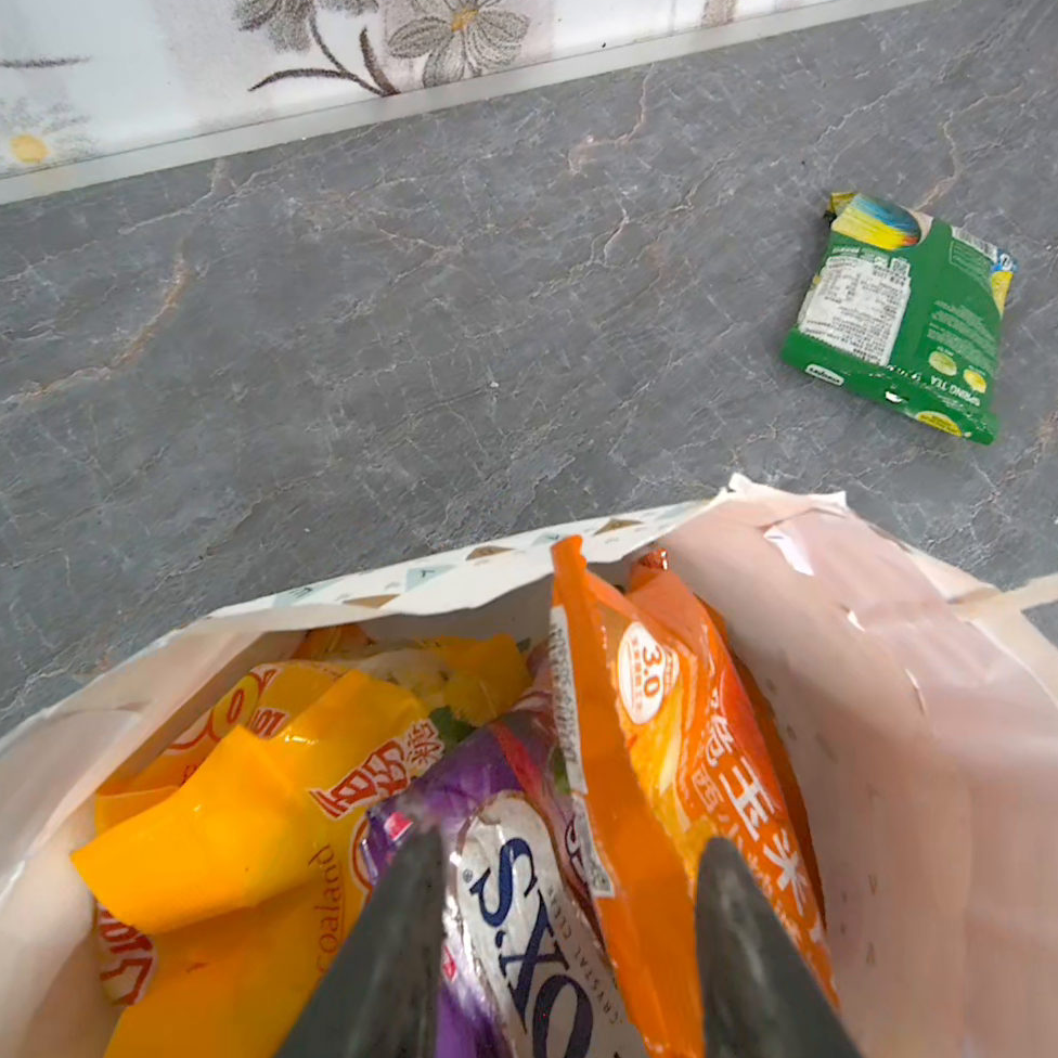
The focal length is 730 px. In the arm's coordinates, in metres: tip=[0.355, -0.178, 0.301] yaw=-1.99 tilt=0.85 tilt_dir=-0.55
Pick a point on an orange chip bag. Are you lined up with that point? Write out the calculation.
Orange chip bag: at (614, 680)
Spot straight below the gripper: (511, 825)
Gap right in the image ≈ 0.011 m
Gap up in the image ≈ 0.024 m
Image right, in the arm's axes = (cos(yaw), sin(yaw)) = (cos(-1.99), sin(-1.99)) = (-0.407, -0.913)
Image up, in the arm's axes = (-sin(yaw), cos(yaw)) = (0.913, -0.407)
Move = gap right × image right + gap up × image up = 0.011 × (-0.407, -0.913) + 0.024 × (0.913, -0.407) = (0.017, -0.020) m
Goal = tip + move = (0.355, -0.178) + (0.017, -0.020) = (0.372, -0.198) m
Distance to move = √(0.017² + (-0.020)²) = 0.026 m
Lined up (within 0.02 m)? 0.026 ≥ 0.02, so no
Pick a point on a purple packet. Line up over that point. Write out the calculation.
Purple packet: at (541, 1045)
Spot straight below the gripper: (511, 825)
Gap right in the image ≈ 0.007 m
Gap up in the image ≈ -0.038 m
Image right, in the arm's axes = (cos(yaw), sin(yaw)) = (cos(-1.99), sin(-1.99)) = (-0.407, -0.913)
Image up, in the arm's axes = (-sin(yaw), cos(yaw)) = (0.913, -0.407)
Move = gap right × image right + gap up × image up = 0.007 × (-0.407, -0.913) + (-0.038) × (0.913, -0.407) = (-0.038, 0.009) m
Goal = tip + move = (0.355, -0.178) + (-0.038, 0.009) = (0.317, -0.169) m
Distance to move = √((-0.038)² + 0.009²) = 0.039 m
Lined up already (within 0.02 m)? 0.039 ≥ 0.02, so no
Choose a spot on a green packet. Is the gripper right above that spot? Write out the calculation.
Green packet: at (895, 332)
Spot straight below the gripper: (511, 825)
Gap right in the image ≈ 0.250 m
Gap up in the image ≈ 0.243 m
Image right, in the arm's axes = (cos(yaw), sin(yaw)) = (cos(-1.99), sin(-1.99)) = (-0.407, -0.913)
Image up, in the arm's axes = (-sin(yaw), cos(yaw)) = (0.913, -0.407)
Move = gap right × image right + gap up × image up = 0.250 × (-0.407, -0.913) + 0.243 × (0.913, -0.407) = (0.120, -0.327) m
Goal = tip + move = (0.355, -0.178) + (0.120, -0.327) = (0.475, -0.505) m
Distance to move = √(0.120² + (-0.327)²) = 0.348 m
Lined up (within 0.02 m)? 0.348 ≥ 0.02, so no
